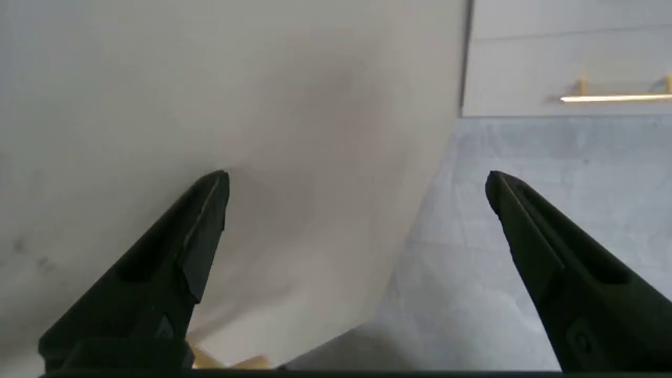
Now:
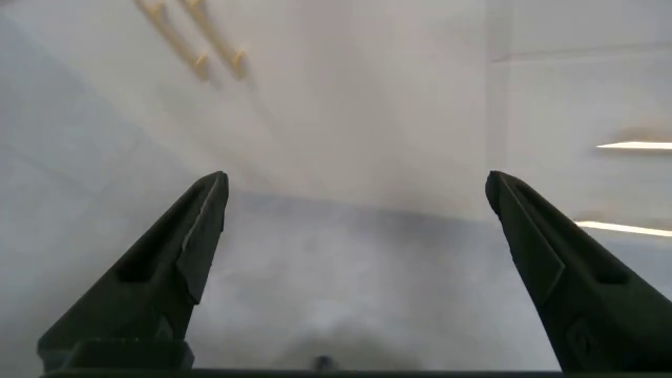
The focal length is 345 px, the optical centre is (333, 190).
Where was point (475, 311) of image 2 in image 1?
[454, 226]
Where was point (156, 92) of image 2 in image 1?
out of view
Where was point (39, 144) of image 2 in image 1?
out of view
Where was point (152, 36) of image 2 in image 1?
out of view
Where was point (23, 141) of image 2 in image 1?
out of view
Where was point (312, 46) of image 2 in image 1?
out of view
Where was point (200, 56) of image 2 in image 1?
out of view
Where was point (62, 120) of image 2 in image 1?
out of view
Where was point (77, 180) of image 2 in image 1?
out of view
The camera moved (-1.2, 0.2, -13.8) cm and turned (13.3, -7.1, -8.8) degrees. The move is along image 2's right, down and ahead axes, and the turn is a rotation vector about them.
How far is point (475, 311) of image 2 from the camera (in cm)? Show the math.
Match in image 1: (454, 226)
Lens distortion: small
With the camera's turn undone = (454, 226) rotated by (-13.3, 7.1, 8.8) degrees = (499, 339)
Shift in y = 339 - 311 = 28 px
Pixels from centre = 339 - 190 = 149 px
Depth = (focal length · move down - pixels from centre · move ahead) / shift = (345 · 0.2 - 149 · (-13.8)) / 28 = (69 - (-2056.2)) / 28 = 2125.2 / 28 = 75.9 cm
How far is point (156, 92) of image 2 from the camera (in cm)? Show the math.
Match in image 1: out of view, so can't triangulate
Depth ≈ 70.8 cm
